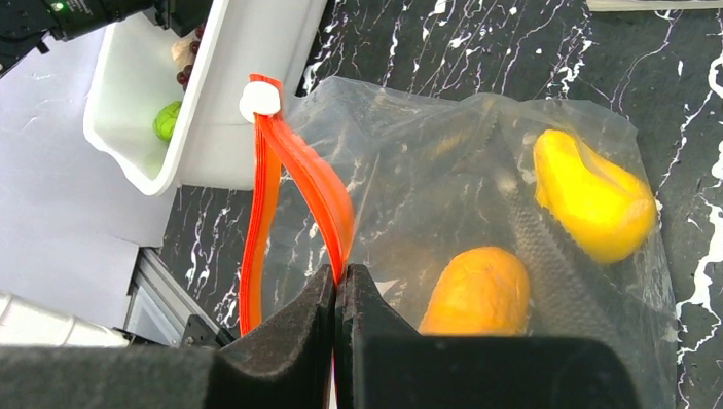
### How far away from the viewer does point (51, 80) sit? (in inches) A rough figure will do.
25

### How far is point (45, 100) from where the picture was taken? (in inches) A rough figure will do.
25

### From the camera's point of view, is point (19, 127) or point (327, 389) farther away?
point (19, 127)

### I'd like to know the distance between point (598, 131) and point (111, 11). (in inches) A rough figure will do.
19

### Check whether the distance from the camera to point (441, 88) is below 7 in. Answer yes or no.
no

